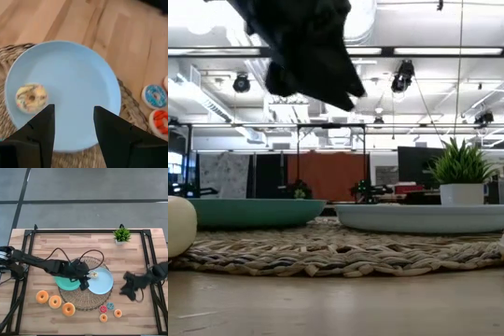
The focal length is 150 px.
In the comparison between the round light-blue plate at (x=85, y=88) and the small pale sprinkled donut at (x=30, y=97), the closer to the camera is the small pale sprinkled donut.
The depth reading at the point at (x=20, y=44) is 0.275 m.
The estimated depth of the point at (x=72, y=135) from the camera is 0.233 m.
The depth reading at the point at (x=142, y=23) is 0.412 m.
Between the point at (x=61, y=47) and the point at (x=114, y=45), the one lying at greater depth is the point at (x=114, y=45).
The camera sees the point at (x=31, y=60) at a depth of 0.248 m.
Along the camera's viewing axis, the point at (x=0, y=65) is 0.244 m out.
